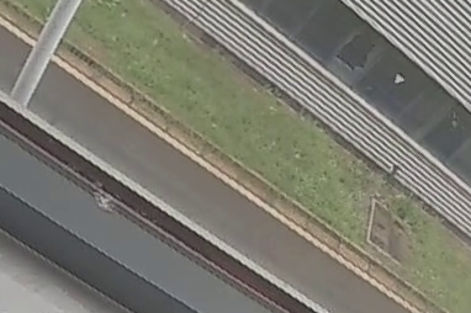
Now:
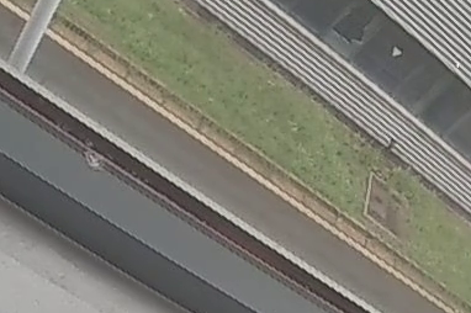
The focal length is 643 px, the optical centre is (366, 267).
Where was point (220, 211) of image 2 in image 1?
[225, 245]
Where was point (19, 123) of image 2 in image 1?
[22, 158]
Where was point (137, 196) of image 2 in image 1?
[142, 231]
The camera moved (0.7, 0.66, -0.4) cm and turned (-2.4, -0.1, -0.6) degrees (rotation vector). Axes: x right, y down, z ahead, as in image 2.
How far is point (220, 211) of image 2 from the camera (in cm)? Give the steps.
Match in image 1: (225, 245)
Lens distortion: small
Corrected for the turn = (225, 245) rotated by (2.4, 0.1, 0.6) degrees = (226, 217)
Shift in x = 226 − 220 = 6 px, too small to triangulate
Estimated depth ≈ 63.5 cm
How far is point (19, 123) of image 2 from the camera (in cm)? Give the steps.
Match in image 1: (22, 158)
Lens distortion: too large to triangulate
Estimated depth ≈ 53.3 cm
